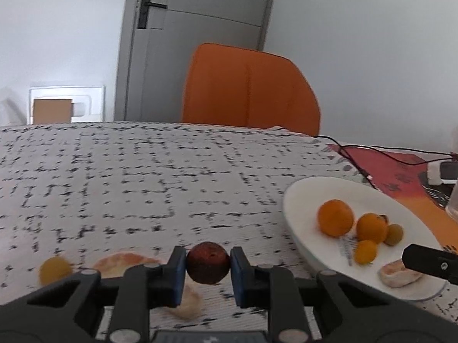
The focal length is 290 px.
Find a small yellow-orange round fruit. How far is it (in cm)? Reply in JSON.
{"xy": [335, 217], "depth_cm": 27.9}
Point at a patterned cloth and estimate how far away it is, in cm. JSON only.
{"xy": [20, 196], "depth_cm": 26.0}
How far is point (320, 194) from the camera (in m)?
0.328
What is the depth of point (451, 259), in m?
0.127
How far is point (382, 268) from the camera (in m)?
0.249
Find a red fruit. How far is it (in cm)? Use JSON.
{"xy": [207, 259], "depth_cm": 13.8}
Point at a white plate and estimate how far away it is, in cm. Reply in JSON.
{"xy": [335, 252], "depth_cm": 27.2}
